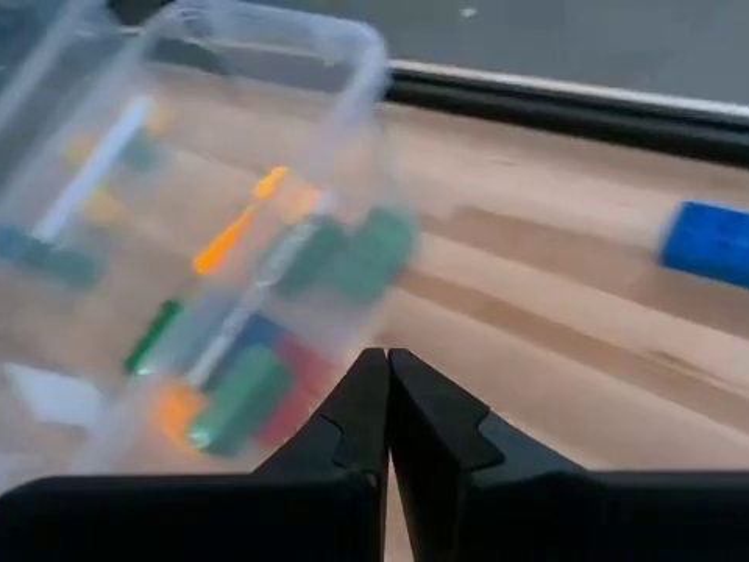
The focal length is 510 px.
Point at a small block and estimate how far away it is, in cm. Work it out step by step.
Position in the image: (256, 383)
Endpoints: (209, 451), (275, 354)
Apparent span = sqrt((275 - 209)**2 + (451 - 354)**2) = 117 px
Real span ~ 6.4 cm
Distance = focal length * real span / apparent span = 510 * 6.4 / 117 = 27.9 cm
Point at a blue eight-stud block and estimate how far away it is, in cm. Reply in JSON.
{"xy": [745, 248], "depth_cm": 25.0}
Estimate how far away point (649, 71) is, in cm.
130.8
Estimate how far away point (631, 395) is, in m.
0.258
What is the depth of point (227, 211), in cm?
43.1
